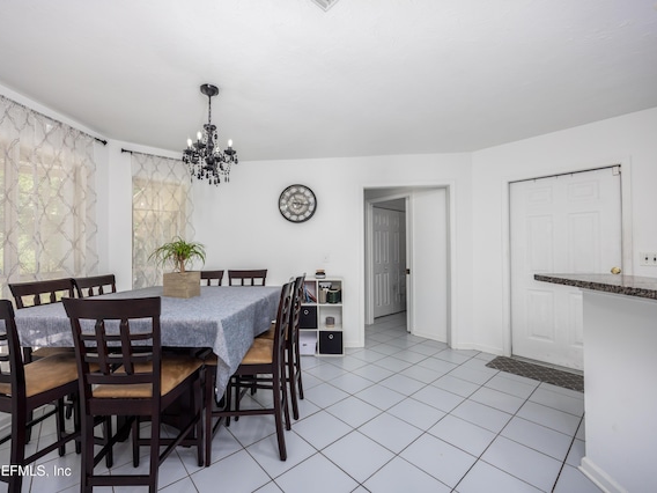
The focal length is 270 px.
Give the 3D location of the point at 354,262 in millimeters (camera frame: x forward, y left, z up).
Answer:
(3666, -335, -209)

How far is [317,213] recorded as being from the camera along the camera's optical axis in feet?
12.2

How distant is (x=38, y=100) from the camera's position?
213cm

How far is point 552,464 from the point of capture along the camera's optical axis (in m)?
1.67

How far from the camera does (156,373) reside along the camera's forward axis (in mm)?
1216

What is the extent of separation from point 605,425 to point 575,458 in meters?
0.40

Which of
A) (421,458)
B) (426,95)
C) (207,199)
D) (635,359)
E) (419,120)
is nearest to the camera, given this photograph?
(635,359)

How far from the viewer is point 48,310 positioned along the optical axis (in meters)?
1.54

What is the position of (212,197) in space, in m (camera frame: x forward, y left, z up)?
(3.71, 1.63, 0.69)

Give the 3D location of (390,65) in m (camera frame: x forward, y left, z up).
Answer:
(1.85, -0.41, 1.22)

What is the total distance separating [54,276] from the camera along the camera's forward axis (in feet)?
7.62

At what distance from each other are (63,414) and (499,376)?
3535 mm

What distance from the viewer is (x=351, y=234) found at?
3670 millimetres

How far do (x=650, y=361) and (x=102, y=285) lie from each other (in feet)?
12.0

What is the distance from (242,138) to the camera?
2988 mm

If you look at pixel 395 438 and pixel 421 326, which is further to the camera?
pixel 421 326

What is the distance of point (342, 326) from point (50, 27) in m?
3.39

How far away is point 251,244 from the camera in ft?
12.2

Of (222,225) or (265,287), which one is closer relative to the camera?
(265,287)

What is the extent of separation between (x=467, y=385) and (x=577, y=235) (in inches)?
75.5

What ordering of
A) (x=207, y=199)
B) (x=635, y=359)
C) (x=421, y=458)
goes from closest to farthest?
(x=635, y=359), (x=421, y=458), (x=207, y=199)

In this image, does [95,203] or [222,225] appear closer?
[95,203]

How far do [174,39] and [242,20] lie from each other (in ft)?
1.51
